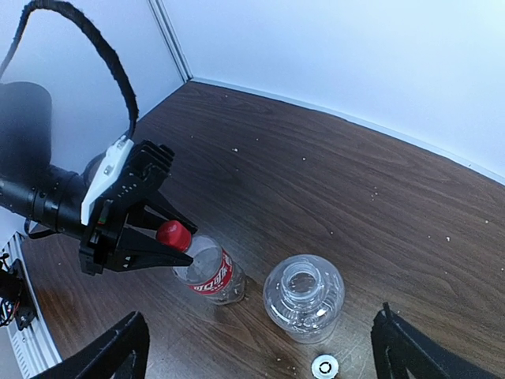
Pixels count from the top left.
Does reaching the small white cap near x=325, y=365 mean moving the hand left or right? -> right
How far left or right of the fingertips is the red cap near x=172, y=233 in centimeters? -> 8.0 centimetres left
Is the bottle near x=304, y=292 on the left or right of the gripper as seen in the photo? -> right
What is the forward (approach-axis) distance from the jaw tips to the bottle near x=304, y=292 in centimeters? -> approx. 7.2 centimetres
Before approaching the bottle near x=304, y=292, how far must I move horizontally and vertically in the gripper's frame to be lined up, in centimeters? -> 3.2 centimetres right; 5.3 centimetres down
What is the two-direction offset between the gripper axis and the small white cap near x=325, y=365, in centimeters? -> 7.6 centimetres right; 19.6 centimetres down
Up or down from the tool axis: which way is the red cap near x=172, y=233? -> down
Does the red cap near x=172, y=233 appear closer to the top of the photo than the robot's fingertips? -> yes
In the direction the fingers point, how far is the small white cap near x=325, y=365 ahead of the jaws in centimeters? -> approx. 8.7 centimetres
